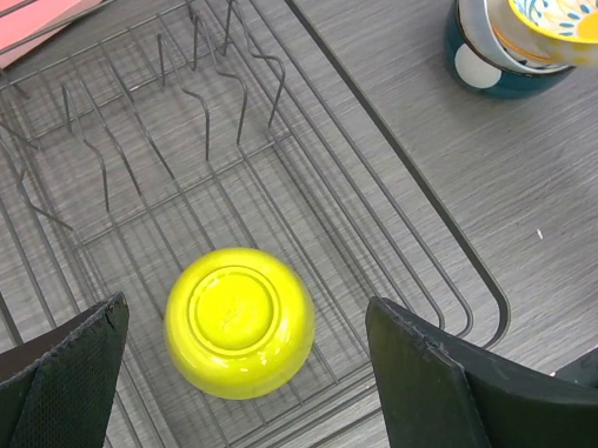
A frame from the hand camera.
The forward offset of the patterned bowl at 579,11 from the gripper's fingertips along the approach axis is 9.9 inches.
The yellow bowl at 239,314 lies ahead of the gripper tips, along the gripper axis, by 3.1 inches.
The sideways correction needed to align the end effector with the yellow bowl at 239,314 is 0.4 inches left.
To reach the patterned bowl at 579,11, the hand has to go right.
